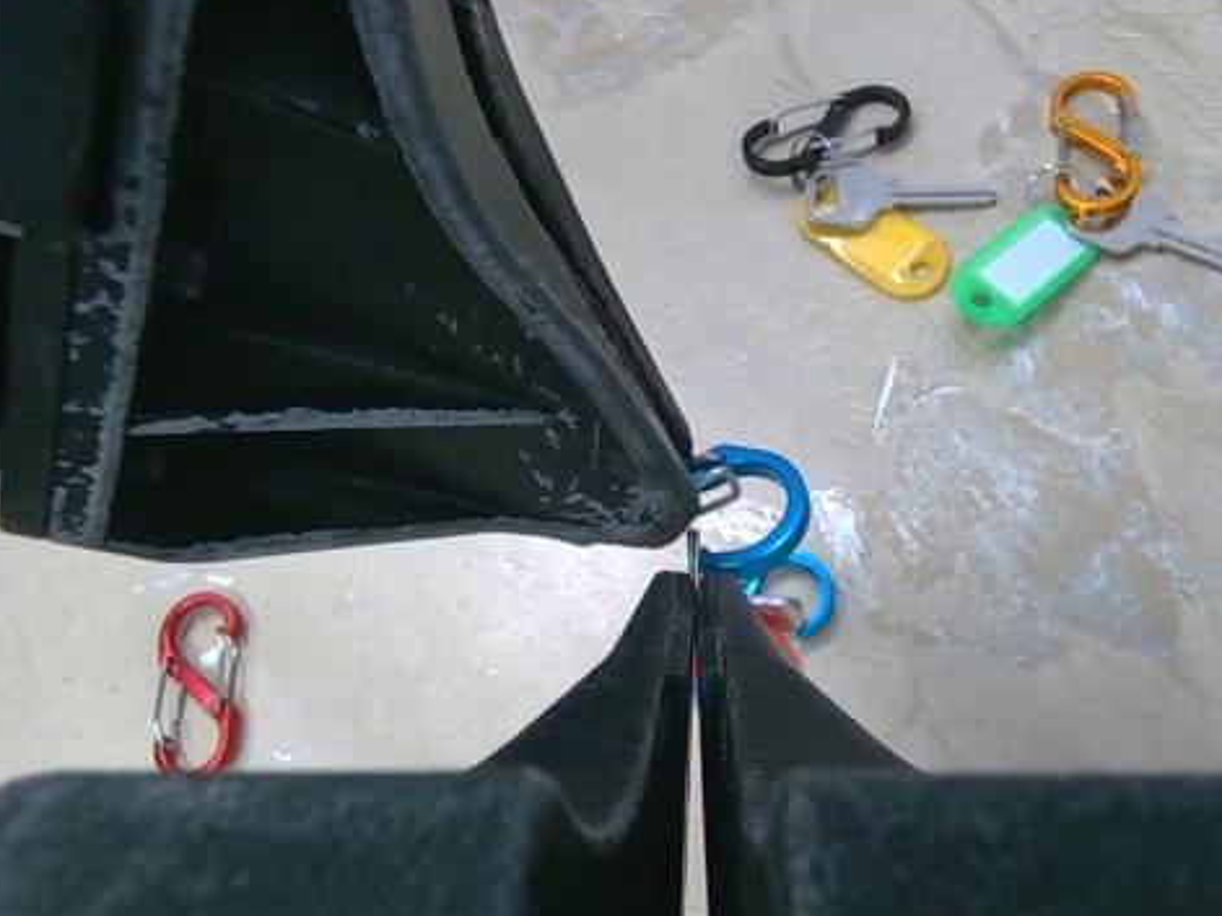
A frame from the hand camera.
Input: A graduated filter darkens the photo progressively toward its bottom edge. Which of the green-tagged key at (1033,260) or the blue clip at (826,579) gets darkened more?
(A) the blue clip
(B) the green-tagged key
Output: A
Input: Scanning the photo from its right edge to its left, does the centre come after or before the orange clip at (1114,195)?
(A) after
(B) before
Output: A
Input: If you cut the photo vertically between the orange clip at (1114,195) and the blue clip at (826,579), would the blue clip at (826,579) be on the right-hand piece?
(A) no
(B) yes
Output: A
